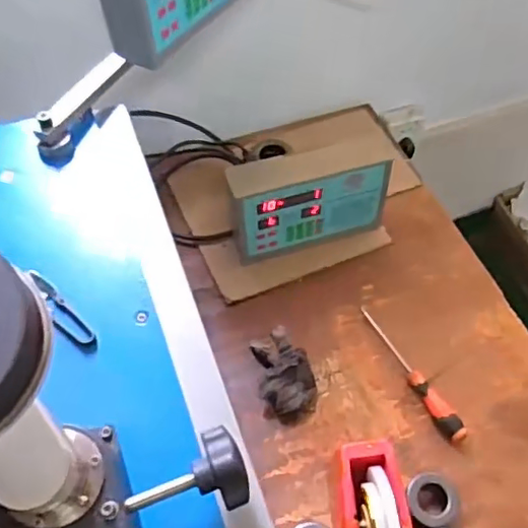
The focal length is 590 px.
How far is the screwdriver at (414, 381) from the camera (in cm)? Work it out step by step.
Edge pixels: (360, 308), (461, 440)
Real size parallel to the image plane ≈ 22.4 cm
Size in the image = √((461 − 360)² + (440 − 308)²) = 166 px
Distance from the camera = focal length × real size ÷ size in the image = 590 × 22.4 ÷ 166 = 79.6 cm
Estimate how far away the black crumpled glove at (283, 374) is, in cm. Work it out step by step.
Edge pixels: (270, 331), (302, 416)
Real size parallel to the image plane ≈ 11.8 cm
Size in the image = √((302 − 270)² + (416 − 331)²) = 91 px
Distance from the camera = focal length × real size ÷ size in the image = 590 × 11.8 ÷ 91 = 76.5 cm
